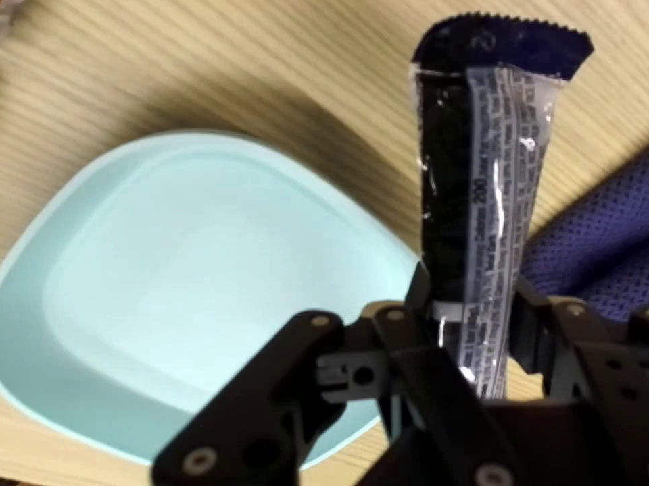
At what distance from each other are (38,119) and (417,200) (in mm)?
159

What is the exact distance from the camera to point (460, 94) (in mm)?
120

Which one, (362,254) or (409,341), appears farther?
(362,254)

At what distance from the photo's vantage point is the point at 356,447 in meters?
0.328

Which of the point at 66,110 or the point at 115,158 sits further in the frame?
the point at 66,110

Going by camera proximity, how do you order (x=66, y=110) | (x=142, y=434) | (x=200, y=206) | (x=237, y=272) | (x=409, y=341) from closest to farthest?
(x=409, y=341)
(x=66, y=110)
(x=200, y=206)
(x=237, y=272)
(x=142, y=434)

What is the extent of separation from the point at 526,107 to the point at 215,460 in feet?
0.344

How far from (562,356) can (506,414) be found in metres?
0.031

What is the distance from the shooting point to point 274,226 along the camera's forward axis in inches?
9.12

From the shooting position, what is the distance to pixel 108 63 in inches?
7.53

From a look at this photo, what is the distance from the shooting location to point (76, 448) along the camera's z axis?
30.8 centimetres

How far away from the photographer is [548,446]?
0.264 ft

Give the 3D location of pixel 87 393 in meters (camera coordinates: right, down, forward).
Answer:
(-0.119, 0.076, 0.264)

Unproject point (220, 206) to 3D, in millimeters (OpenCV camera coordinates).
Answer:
(-46, -16, 225)

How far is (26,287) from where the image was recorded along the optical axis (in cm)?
23.0

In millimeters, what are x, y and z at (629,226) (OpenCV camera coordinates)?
(147, -8, 226)

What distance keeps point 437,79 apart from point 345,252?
5.11 inches

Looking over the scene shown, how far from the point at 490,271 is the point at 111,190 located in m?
0.159

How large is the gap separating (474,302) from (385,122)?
10.1cm

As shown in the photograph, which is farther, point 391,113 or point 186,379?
point 186,379

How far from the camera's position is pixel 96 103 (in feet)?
0.654

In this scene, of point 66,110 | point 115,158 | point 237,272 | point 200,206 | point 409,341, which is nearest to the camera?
point 409,341

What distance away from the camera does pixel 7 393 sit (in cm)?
23.7
